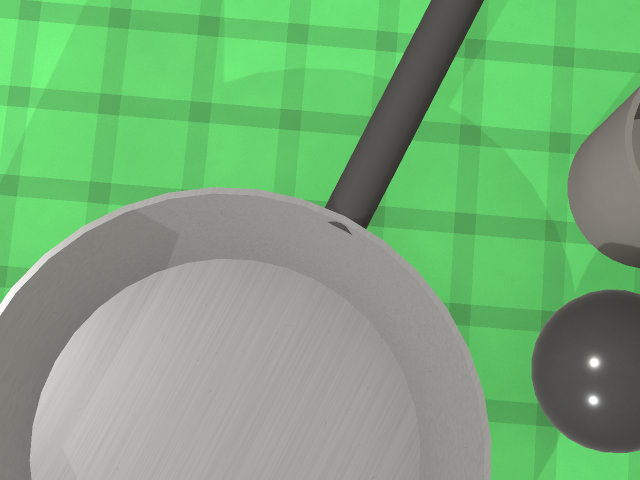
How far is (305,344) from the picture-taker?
1.806 feet

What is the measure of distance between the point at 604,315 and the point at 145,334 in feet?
0.708

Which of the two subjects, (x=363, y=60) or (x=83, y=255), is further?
(x=363, y=60)

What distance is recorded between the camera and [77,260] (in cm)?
52.3

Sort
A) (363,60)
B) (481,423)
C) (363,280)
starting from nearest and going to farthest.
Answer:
(481,423) < (363,280) < (363,60)

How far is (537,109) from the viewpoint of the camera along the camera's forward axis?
57.8 centimetres

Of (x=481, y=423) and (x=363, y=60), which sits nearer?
(x=481, y=423)

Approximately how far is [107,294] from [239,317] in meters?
0.065

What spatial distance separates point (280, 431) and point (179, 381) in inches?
2.13

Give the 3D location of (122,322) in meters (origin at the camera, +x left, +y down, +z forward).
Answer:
(0.096, 0.040, 0.550)

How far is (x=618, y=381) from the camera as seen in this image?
1.583 feet

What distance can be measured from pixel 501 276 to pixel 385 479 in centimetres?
11.5

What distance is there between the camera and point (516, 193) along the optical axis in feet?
1.871

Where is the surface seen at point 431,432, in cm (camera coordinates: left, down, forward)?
(-5.3, 9.1, 53.7)

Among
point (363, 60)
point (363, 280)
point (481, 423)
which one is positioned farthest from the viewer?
point (363, 60)

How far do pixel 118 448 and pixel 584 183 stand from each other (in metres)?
0.255

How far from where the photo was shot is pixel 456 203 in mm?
568

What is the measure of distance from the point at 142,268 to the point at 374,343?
0.388 ft

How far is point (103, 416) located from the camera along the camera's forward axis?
54.2cm

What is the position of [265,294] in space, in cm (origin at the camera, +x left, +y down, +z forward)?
(2.7, 2.7, 55.4)

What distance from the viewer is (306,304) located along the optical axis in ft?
1.817

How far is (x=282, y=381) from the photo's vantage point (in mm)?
547
